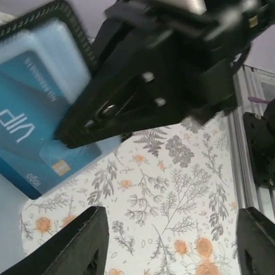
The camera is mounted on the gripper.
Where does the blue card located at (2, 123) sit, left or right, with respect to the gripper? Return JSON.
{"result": "left"}
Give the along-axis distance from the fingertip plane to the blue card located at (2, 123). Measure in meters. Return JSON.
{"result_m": 0.055}
